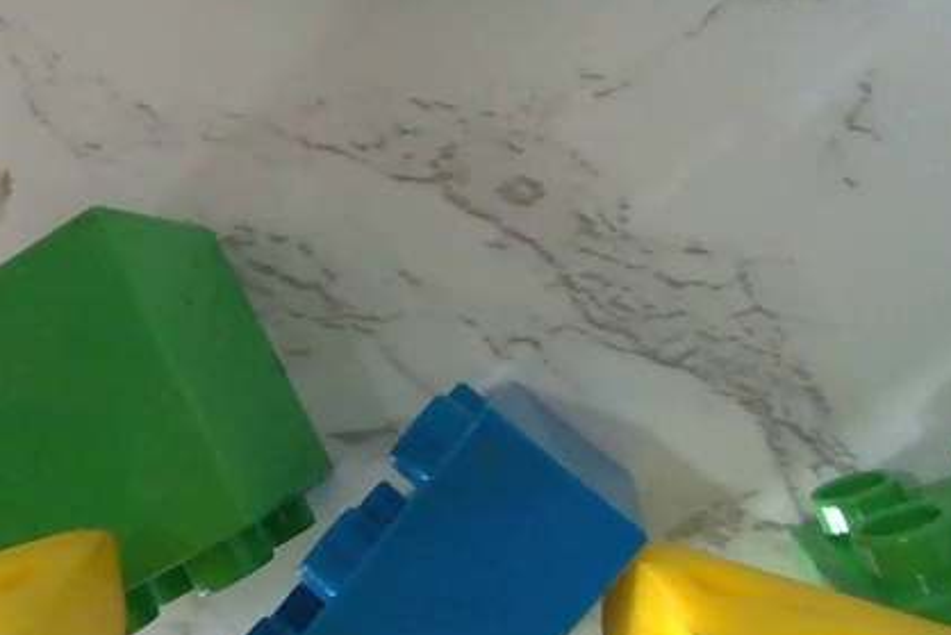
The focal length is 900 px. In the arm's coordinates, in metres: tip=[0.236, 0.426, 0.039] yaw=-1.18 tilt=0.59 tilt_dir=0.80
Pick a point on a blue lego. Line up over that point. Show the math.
Blue lego: at (435, 597)
Where the gripper would land: (367, 585)
Offset right in the image ≈ 0.008 m
Offset up in the image ≈ 0.001 m
Image right, in the arm's axes = (cos(yaw), sin(yaw)) = (cos(-1.18), sin(-1.18)) = (0.381, -0.925)
Image up, in the arm's axes = (-sin(yaw), cos(yaw)) = (0.925, 0.381)
Move = offset right * image right + offset up * image up = 0.008 * (0.381, -0.925) + 0.001 * (0.925, 0.381) = (0.004, -0.007) m
New position = tip + move = (0.236, 0.426) + (0.004, -0.007) = (0.240, 0.419) m
Length of the move = sqrt(0.004^2 + (-0.007)^2) = 0.008 m
Lined up already (within 0.02 m)? 0.008 < 0.02, so yes
